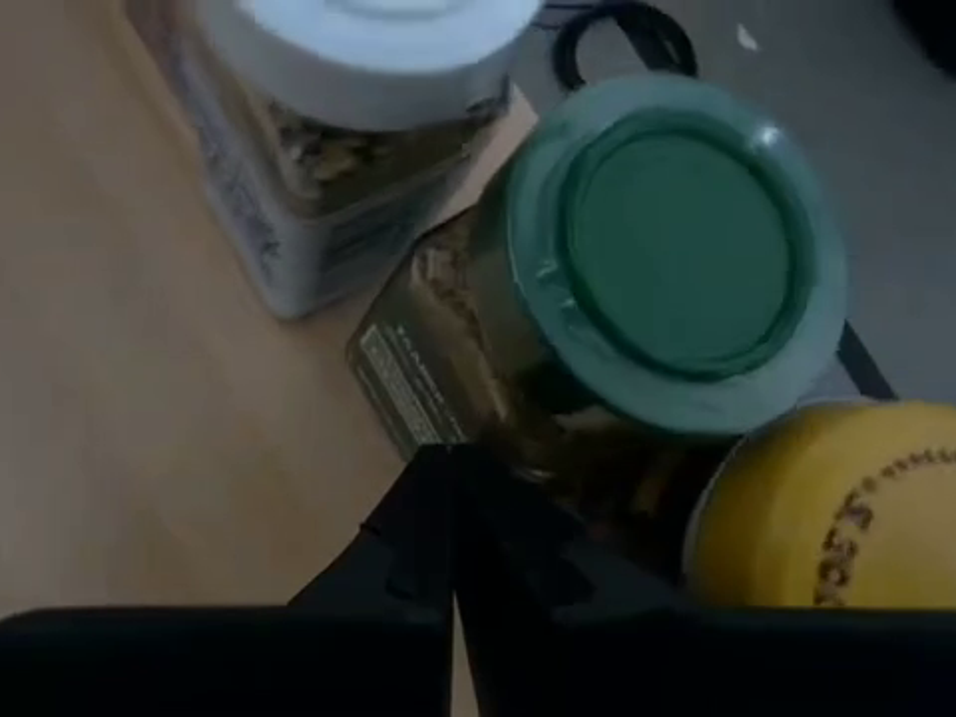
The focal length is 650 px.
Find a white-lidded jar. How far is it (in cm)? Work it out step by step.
Location: (379, 66)
Endpoints: (230, 65), (508, 65)
Size in pixels = 508 − 230 = 278 px
Physical size ≈ 3.3 cm
Depth = focal length × physical size / size in pixels = 650 × 3.3 / 278 = 7.7 cm
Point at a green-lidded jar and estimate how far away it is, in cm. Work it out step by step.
Location: (650, 271)
Endpoints: (594, 85), (661, 438)
Size in pixels = √((661 − 594)² + (438 − 85)²) = 359 px
Physical size ≈ 4.0 cm
Depth = focal length × physical size / size in pixels = 650 × 4.0 / 359 = 7.2 cm
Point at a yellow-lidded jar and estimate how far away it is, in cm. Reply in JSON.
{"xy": [857, 514], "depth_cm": 6.9}
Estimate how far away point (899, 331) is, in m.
1.351
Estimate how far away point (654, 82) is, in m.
0.073
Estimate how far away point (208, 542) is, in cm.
15.6
